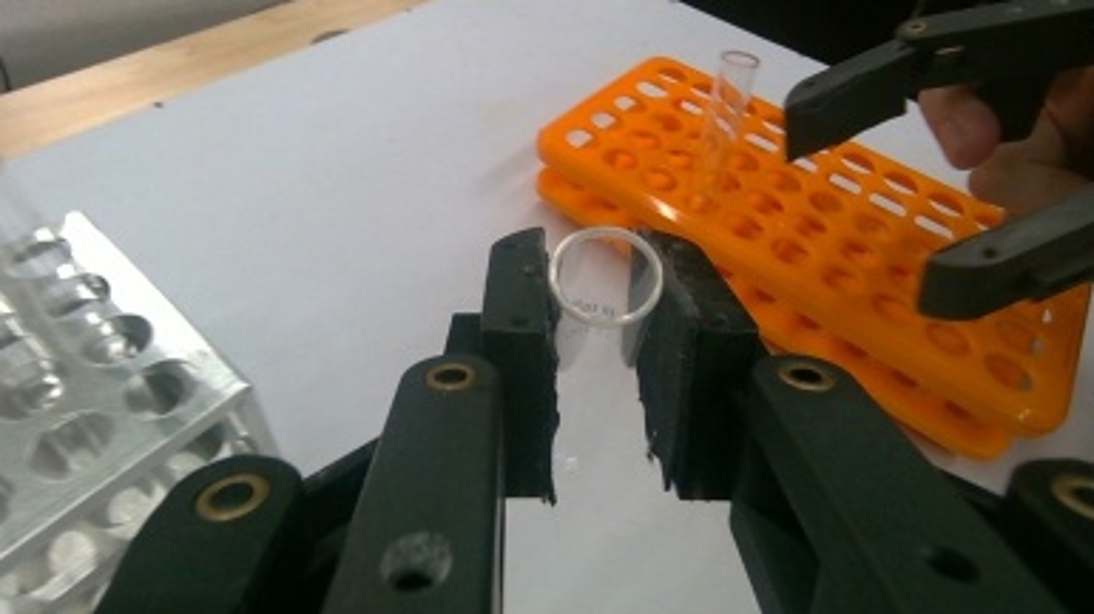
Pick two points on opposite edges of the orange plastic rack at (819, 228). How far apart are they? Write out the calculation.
Real size: about 24.1 cm
Edges: (588, 98), (1069, 389)
Apparent size = sqrt((1069 - 588)^2 + (389 - 98)^2) = 562 px
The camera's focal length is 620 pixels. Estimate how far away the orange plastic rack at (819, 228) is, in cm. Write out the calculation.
Distance from the camera = focal length * real size / apparent size = 620 * 24.1 / 562 = 26.6 cm
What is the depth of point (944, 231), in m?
0.302
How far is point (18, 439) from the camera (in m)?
0.155
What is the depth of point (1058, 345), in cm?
24.3
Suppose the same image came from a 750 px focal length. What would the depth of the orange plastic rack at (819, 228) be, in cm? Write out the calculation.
Distance from the camera = focal length * real size / apparent size = 750 * 24.1 / 562 = 32.2 cm
